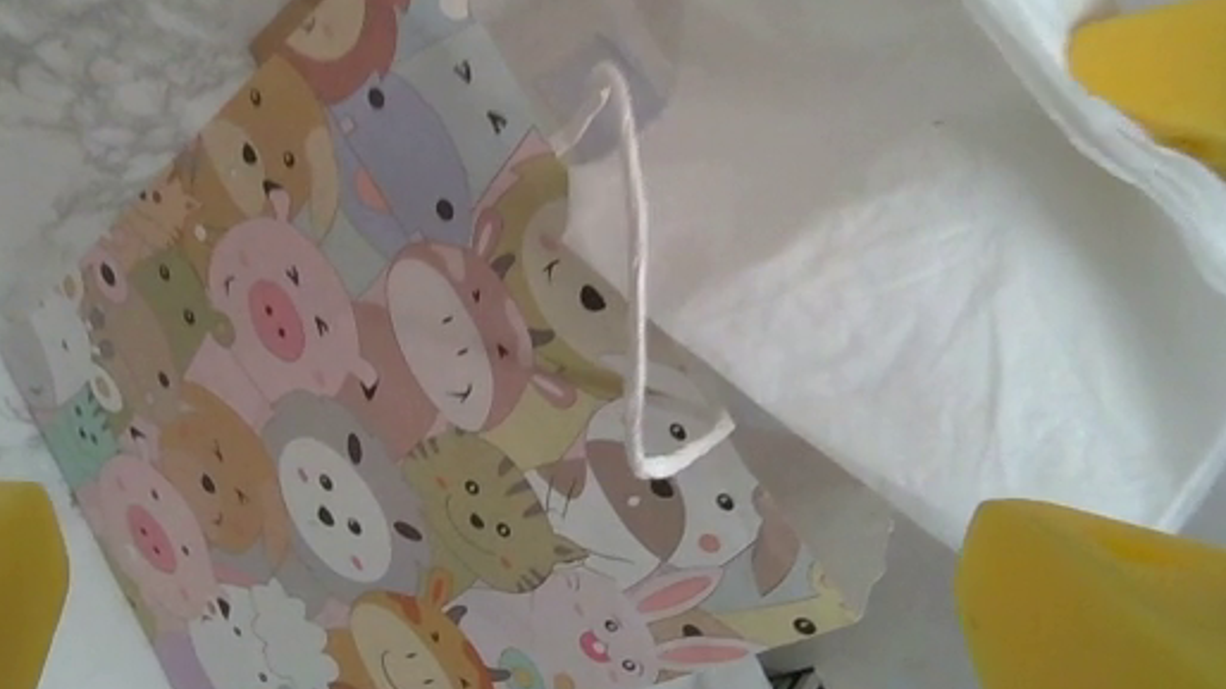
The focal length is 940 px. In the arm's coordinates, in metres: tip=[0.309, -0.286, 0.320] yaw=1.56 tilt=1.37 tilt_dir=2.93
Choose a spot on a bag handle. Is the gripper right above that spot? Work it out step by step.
Bag handle: pixel (704, 442)
Where the gripper would land: below the picture
Gap right in the picture ≈ 0.091 m
Gap up in the picture ≈ 0.068 m
Picture right, in the arm's axes = (cos(yaw), sin(yaw)) = (cos(1.56), sin(1.56)) = (0.011, 1.000)
Picture up, in the arm's axes = (-sin(yaw), cos(yaw)) = (-1.000, 0.011)
Move = gap right · picture right + gap up · picture up = 0.091 · (0.011, 1.000) + 0.068 · (-1.000, 0.011) = (-0.067, 0.092) m
Target = tip + move = (0.309, -0.286) + (-0.067, 0.092) = (0.242, -0.194) m
Distance to move = √((-0.067)² + 0.092²) = 0.114 m
Lined up (within 0.02 m)? 0.114 ≥ 0.02, so no
